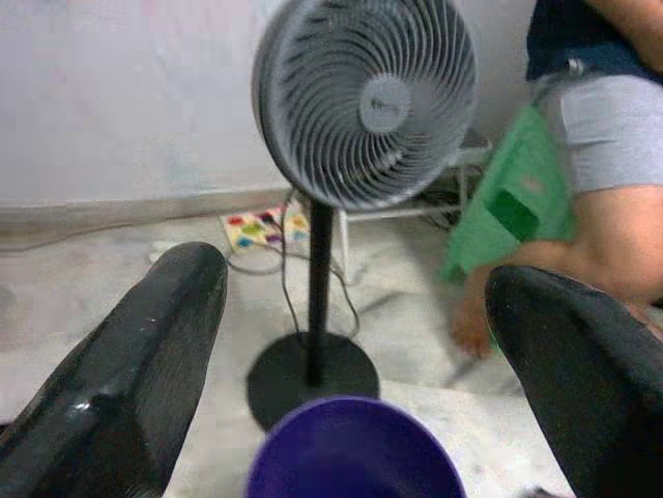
- Need depth of pixel (605, 392) from the camera. Tell me briefly.
- Depth: 2.5 inches.
- Which is more close to camera, pixel (192, 464) or pixel (54, 37)? Answer in a sentence.
- The closer one is pixel (192, 464).
- camera to pixel (407, 183) longer than camera to pixel (368, 44)? Return a boolean.
- True
- So how far away from us is pixel (394, 82) in this picture? Tell me briefly.
- Around 17.9 inches.
- How far does the camera sit from pixel (82, 304)? Answer in a sentence.
- I'd say 39.9 inches.
